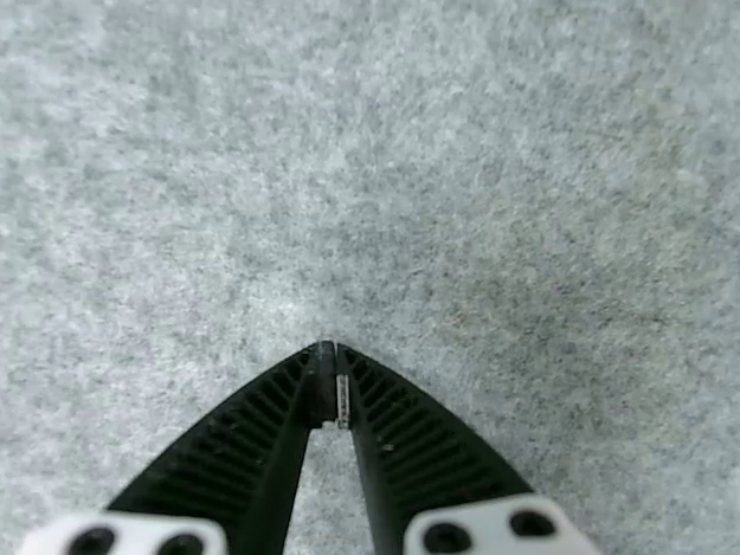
lens-to-point at (379, 189) distance (centimetres):
11.5
the point at (506, 21) / the point at (23, 472) distance (centimetres):
15.4
which nearer the point at (506, 21) or the point at (100, 498):
point at (506, 21)
sensor-to-point at (412, 214) distance (centimetres):
11.7
the point at (559, 275) depth from viewpoint (centimetres):
12.4
